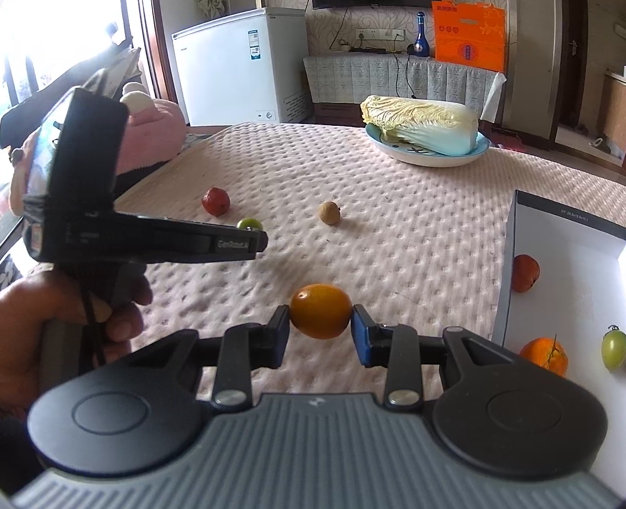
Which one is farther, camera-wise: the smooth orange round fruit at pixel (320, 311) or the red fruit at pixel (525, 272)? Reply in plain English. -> Between the smooth orange round fruit at pixel (320, 311) and the red fruit at pixel (525, 272), the object deeper in the scene is the red fruit.
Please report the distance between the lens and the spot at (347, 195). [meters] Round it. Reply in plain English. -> From the lens, the spot at (347, 195) is about 0.35 m away.
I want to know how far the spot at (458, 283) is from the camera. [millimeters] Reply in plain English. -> From the viewpoint of this photo, the spot at (458, 283) is 231 mm away.
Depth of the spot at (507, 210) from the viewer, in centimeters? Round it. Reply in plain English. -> The distance between the lens and the spot at (507, 210) is 30 cm.
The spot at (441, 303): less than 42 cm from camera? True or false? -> true
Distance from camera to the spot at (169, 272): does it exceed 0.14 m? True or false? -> true
